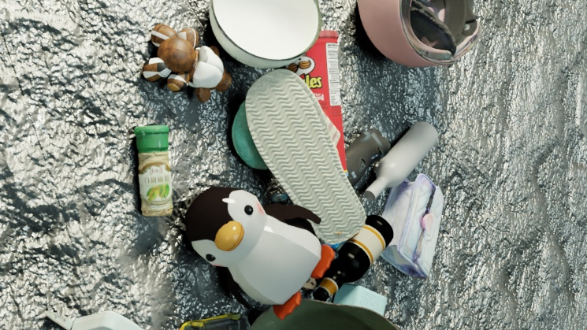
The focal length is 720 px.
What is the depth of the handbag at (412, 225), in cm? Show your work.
Endpoints: (421, 173), (403, 273)
True size: about 17.8 cm
Size in the image = sqrt((421 - 403)^2 + (273 - 173)^2) = 102 px
Distance = focal length * true size / size in the image = 720 * 17.8 / 102 = 125.6 cm
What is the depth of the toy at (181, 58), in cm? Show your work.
Endpoints: (152, 43), (229, 73)
True size: about 10.6 cm
Size in the image = sqrt((229 - 152)^2 + (73 - 43)^2) = 83 px
Distance = focal length * true size / size in the image = 720 * 10.6 / 83 = 92.0 cm
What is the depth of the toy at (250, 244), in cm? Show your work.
Endpoints: (189, 205), (301, 298)
True size: about 19.3 cm
Size in the image = sqrt((301 - 189)^2 + (298 - 205)^2) = 146 px
Distance = focal length * true size / size in the image = 720 * 19.3 / 146 = 95.2 cm
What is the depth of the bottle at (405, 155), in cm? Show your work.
Endpoints: (433, 126), (366, 198)
True size: about 16.9 cm
Size in the image = sqrt((433 - 366)^2 + (198 - 126)^2) = 98 px
Distance = focal length * true size / size in the image = 720 * 16.9 / 98 = 124.2 cm
